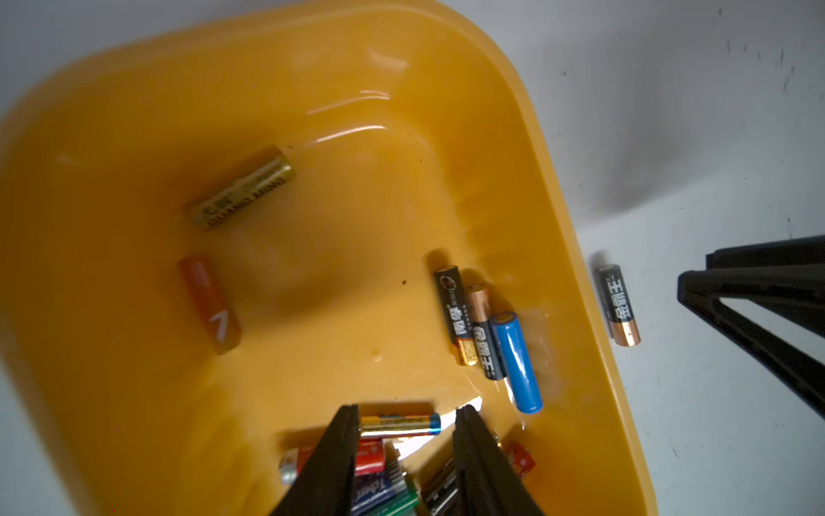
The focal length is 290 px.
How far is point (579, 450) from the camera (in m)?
0.14
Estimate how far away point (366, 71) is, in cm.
11.6
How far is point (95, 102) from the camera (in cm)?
7.8
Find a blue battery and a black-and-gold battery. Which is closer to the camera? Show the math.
Blue battery: at (505, 323), depth ≈ 14.6 cm
Black-and-gold battery: at (608, 273), depth ≈ 18.1 cm
Comparison: 14.6 < 18.1
Closer: blue battery
